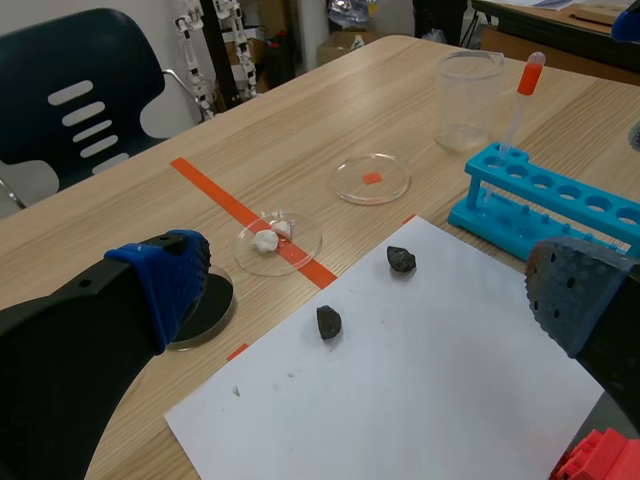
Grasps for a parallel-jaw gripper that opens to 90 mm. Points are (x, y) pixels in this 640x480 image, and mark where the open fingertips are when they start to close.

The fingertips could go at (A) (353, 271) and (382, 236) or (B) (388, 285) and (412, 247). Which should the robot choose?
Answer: B

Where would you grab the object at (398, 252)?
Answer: [[387, 285], [408, 246]]

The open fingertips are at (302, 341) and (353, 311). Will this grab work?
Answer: Yes

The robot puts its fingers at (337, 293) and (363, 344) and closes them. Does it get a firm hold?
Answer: No

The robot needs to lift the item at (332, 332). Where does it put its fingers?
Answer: [[306, 331], [352, 318]]

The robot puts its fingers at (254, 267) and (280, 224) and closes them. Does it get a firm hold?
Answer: No

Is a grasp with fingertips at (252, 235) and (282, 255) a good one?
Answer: Yes

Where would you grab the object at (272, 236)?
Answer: [[247, 234], [289, 255]]

